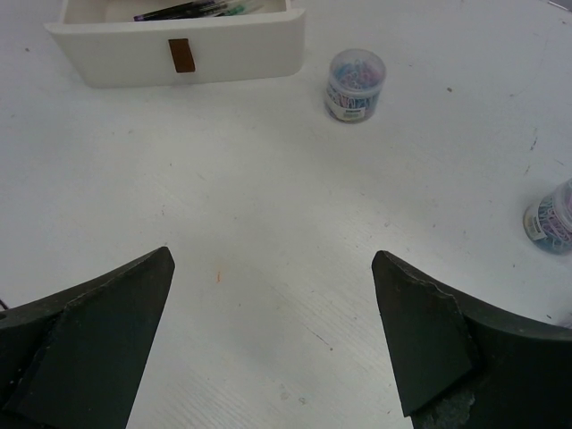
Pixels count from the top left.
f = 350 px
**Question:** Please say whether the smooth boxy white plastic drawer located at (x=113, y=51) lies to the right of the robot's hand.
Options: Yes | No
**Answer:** No

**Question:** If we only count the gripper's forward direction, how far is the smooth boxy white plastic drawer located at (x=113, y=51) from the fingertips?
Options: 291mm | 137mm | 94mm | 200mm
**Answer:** 291mm

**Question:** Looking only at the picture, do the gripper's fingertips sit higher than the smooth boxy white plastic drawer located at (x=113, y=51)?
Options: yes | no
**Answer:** no

